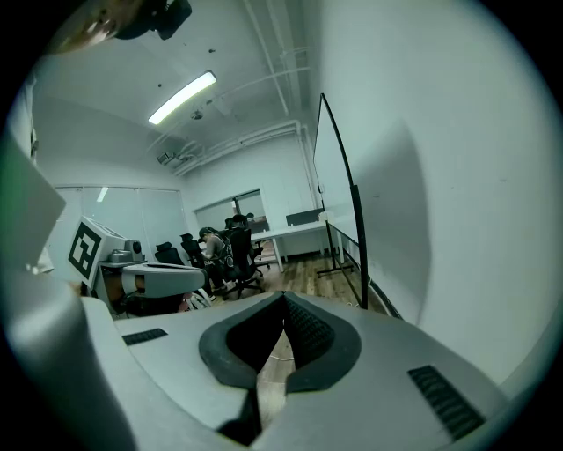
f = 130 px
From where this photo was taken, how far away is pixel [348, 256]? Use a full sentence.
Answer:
Pixel [348, 256] sits 2.25 m from the camera.
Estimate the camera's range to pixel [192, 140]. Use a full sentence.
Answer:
From the viewpoint of this photo, pixel [192, 140] is 2.82 m away.
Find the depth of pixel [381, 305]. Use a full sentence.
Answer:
Seen from the camera, pixel [381, 305] lies at a depth of 1.06 m.
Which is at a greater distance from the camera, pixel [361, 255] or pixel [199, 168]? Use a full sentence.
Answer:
For pixel [361, 255] versus pixel [199, 168], the deeper object is pixel [199, 168].
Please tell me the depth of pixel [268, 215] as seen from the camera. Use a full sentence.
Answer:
From the look of it, pixel [268, 215] is 3.01 m from the camera.
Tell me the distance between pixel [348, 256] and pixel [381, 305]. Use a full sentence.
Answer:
In the real scene, pixel [348, 256] and pixel [381, 305] are separated by 1.24 m, point to point.
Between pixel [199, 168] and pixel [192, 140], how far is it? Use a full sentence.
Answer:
The distance from pixel [192, 140] to pixel [199, 168] is 0.81 m.
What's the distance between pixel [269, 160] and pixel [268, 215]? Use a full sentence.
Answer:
The real-world distance between pixel [269, 160] and pixel [268, 215] is approximately 1.27 m.
